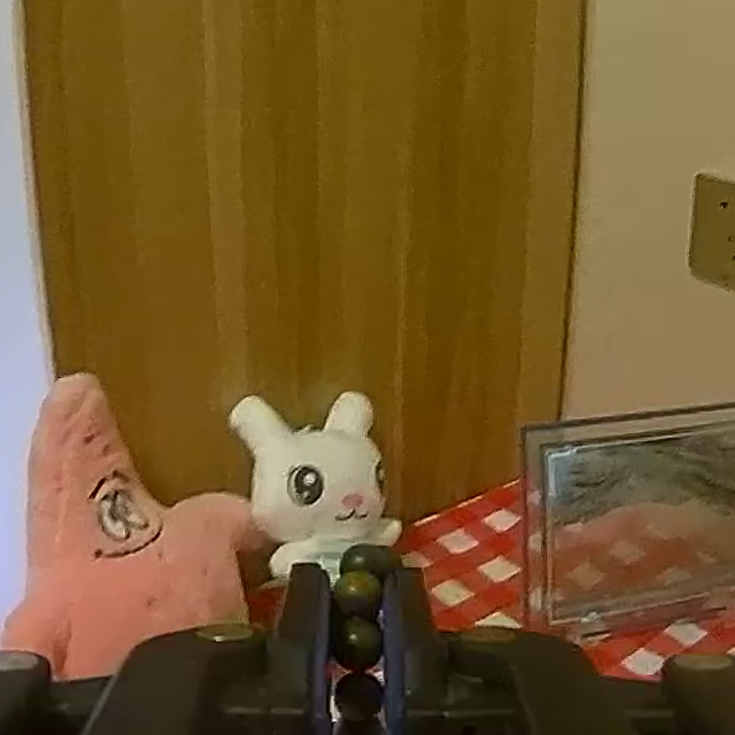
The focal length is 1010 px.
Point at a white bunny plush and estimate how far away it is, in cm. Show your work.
Location: (318, 478)
Opposite edges: (251, 493), (381, 460)
Size in the image = sqrt((381 - 251)^2 + (493 - 460)^2) = 134 px
True size ≈ 10.7 cm
Distance = focal length * true size / size in the image = 1010 * 10.7 / 134 = 80.6 cm
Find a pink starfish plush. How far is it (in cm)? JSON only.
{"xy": [124, 569], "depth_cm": 64.0}
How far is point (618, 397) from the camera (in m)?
0.938
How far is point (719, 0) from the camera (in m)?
0.748
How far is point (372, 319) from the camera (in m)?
0.829
